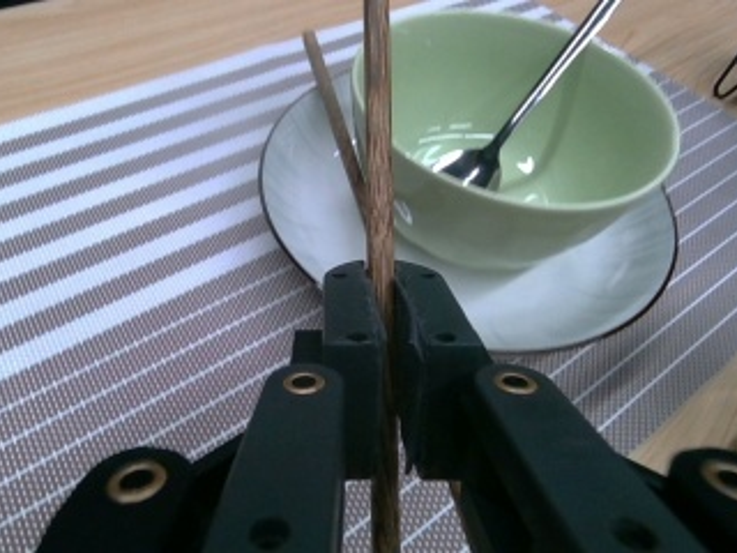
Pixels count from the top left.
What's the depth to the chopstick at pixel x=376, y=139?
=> 12.7 centimeters
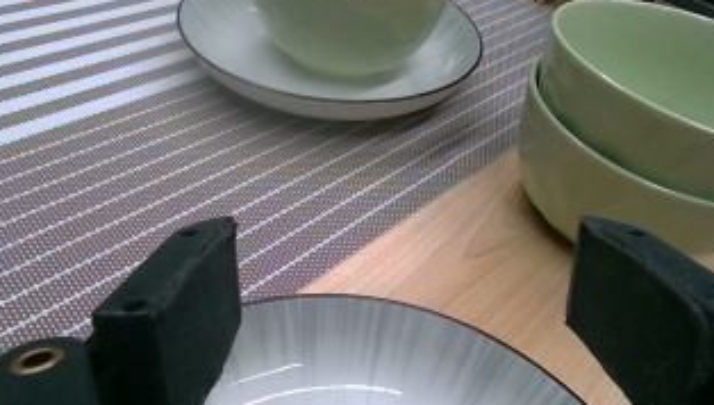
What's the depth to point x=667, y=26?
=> 27.0 centimeters
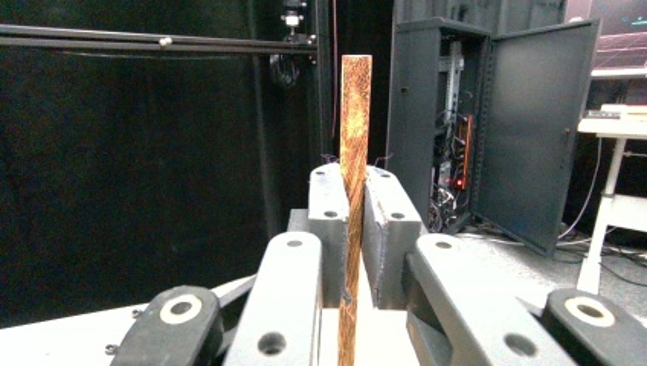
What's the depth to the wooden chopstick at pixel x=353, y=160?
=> 9.8 centimeters
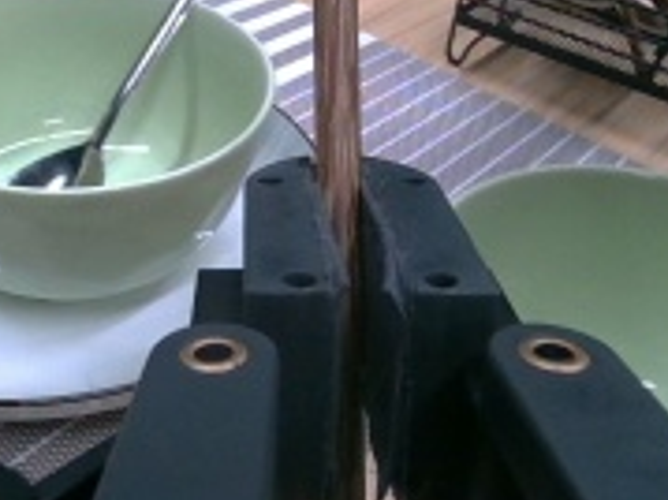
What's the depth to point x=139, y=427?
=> 6.3 centimeters
